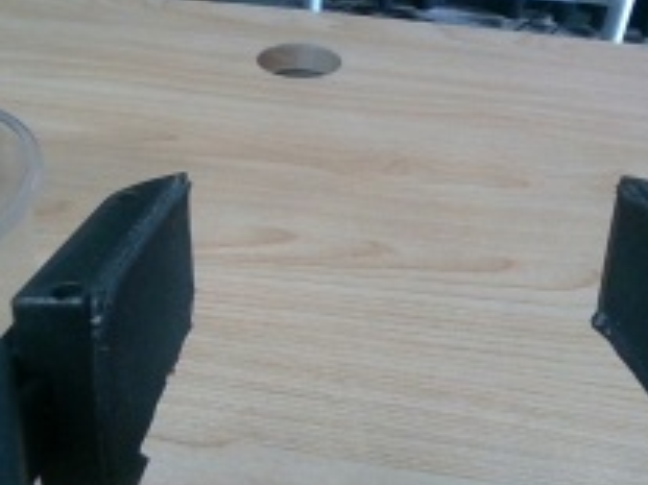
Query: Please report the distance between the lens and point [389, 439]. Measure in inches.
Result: 8 inches
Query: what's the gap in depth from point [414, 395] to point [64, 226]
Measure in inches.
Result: 2 inches
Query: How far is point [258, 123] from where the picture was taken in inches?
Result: 13 inches
